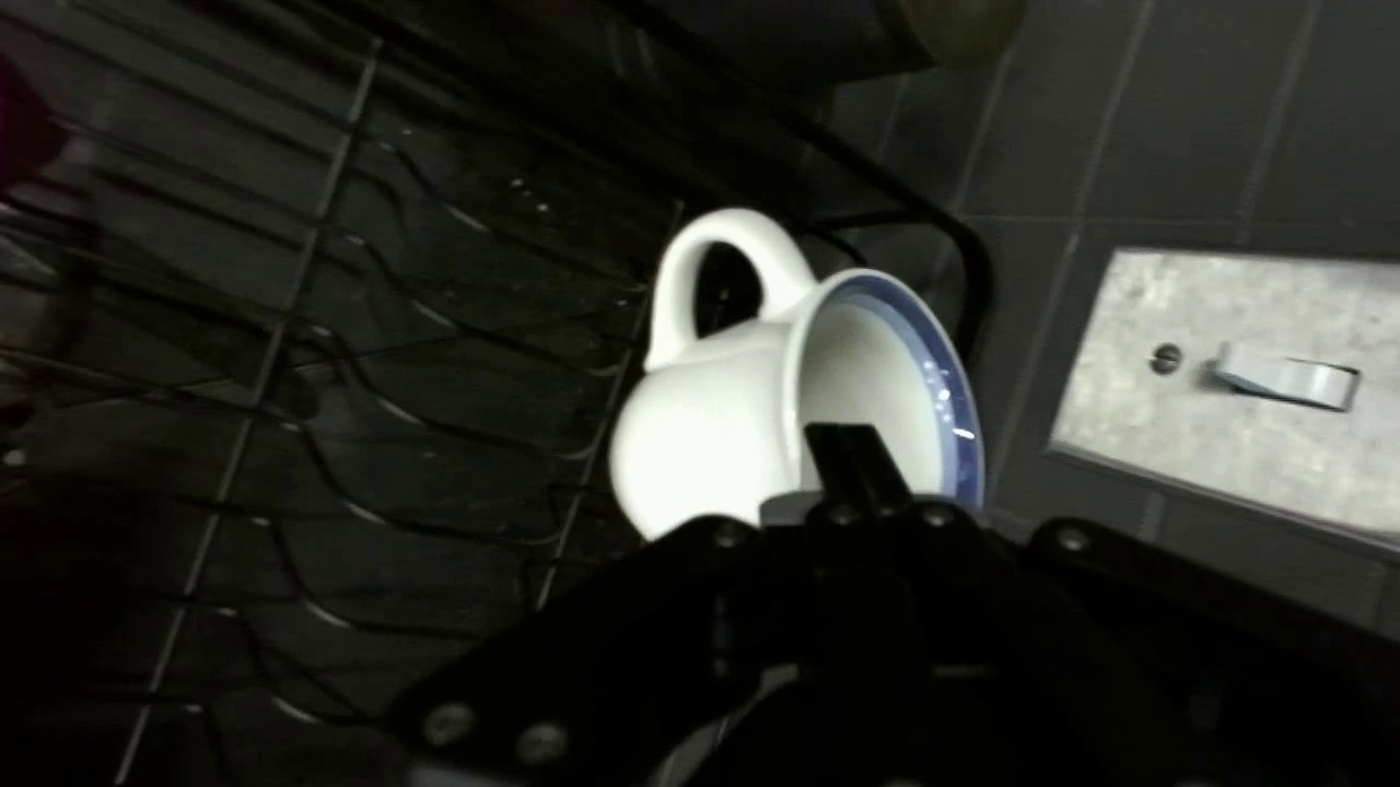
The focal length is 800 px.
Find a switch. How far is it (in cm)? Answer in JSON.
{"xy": [1290, 377], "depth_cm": 19.6}
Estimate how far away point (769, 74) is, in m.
0.267
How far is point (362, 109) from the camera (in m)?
0.235
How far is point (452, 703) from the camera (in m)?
0.086
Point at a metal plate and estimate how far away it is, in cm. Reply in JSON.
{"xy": [1225, 443], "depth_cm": 20.6}
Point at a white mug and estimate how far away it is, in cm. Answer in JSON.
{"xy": [727, 420], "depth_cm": 22.7}
